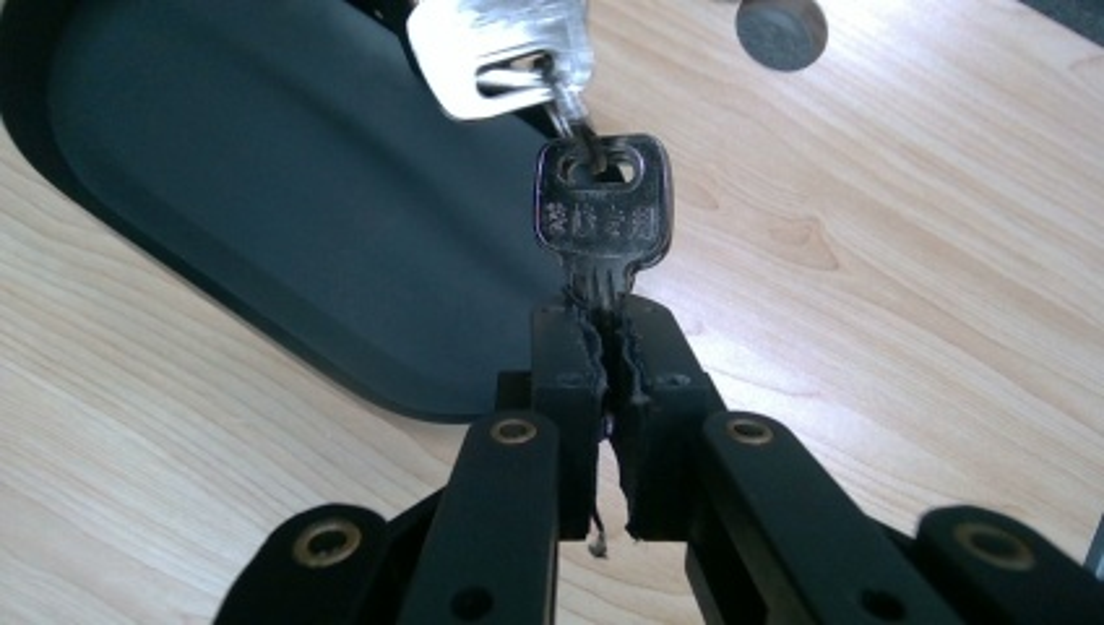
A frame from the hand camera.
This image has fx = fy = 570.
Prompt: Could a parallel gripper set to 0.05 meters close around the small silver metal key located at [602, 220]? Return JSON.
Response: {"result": true}

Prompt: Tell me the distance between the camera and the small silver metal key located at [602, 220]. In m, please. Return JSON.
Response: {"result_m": 0.102}

